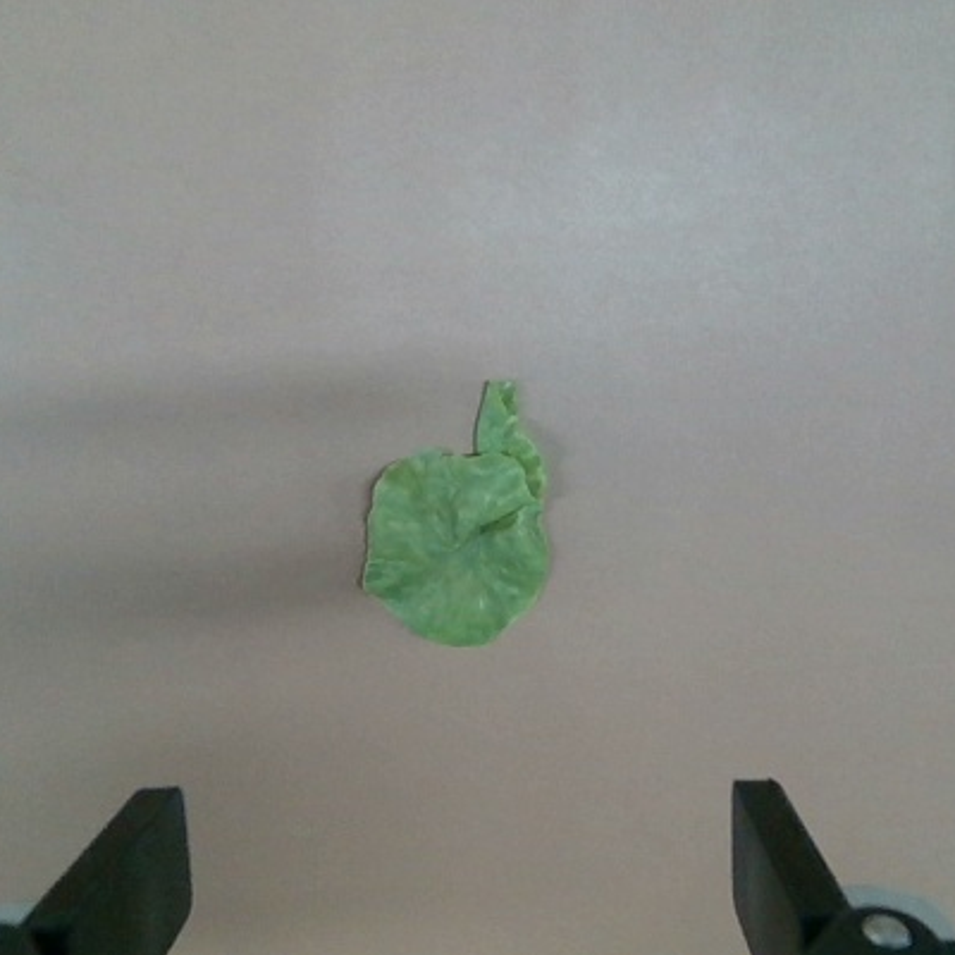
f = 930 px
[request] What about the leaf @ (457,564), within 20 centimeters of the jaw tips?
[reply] no
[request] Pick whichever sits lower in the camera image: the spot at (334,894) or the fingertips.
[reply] the spot at (334,894)
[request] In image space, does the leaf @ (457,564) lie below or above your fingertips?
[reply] above
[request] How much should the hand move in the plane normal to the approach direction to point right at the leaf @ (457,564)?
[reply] 2.3 centimeters left / 3.8 centimeters down
